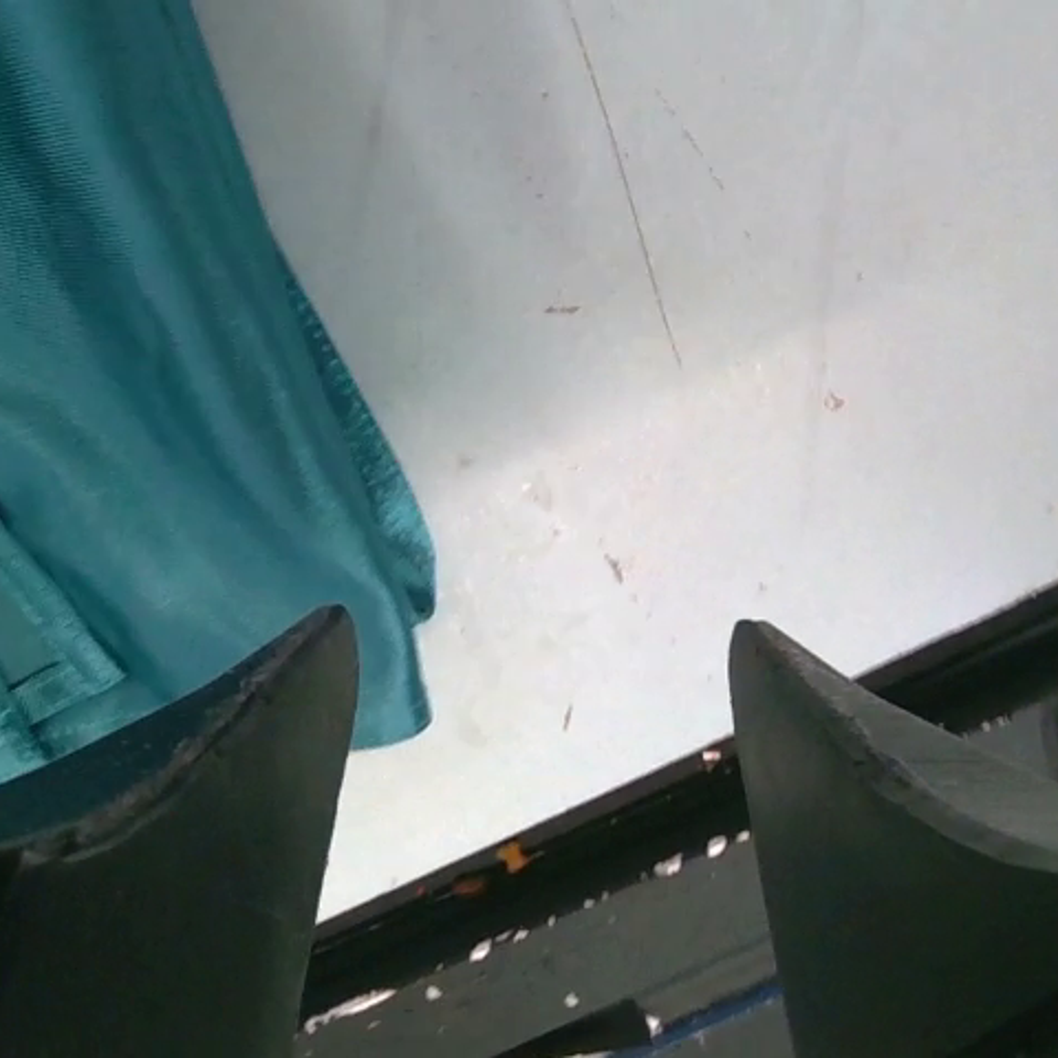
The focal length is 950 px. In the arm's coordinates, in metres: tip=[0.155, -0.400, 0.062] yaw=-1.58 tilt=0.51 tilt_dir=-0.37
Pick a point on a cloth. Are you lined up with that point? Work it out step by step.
Cloth: at (5, 474)
Going straight down, the gripper lands at: (486, 518)
Gap right in the picture ≈ -0.089 m
Gap up in the picture ≈ 0.017 m
Picture right, in the arm's axes = (cos(yaw), sin(yaw)) = (cos(-1.58), sin(-1.58)) = (-0.009, -1.000)
Picture up, in the arm's axes = (-sin(yaw), cos(yaw)) = (1.000, -0.009)
Move = gap right × picture right + gap up × picture up = -0.089 × (-0.009, -1.000) + 0.017 × (1.000, -0.009) = (0.018, 0.089) m
New position = tip + move = (0.155, -0.400) + (0.018, 0.089) = (0.173, -0.311) m
Length of the move = √(0.018² + 0.089²) = 0.091 m
Lined up (within 0.02 m)? 0.091 ≥ 0.02, so no
